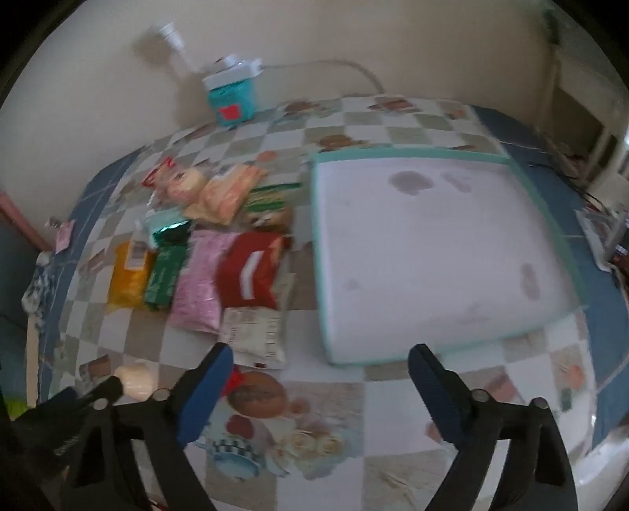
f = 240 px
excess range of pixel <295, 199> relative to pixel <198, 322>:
7.7 cm
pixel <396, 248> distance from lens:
22.3 cm
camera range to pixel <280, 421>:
16.6 cm
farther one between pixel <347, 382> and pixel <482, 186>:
Pixel <482, 186>
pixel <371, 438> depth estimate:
15.1 cm
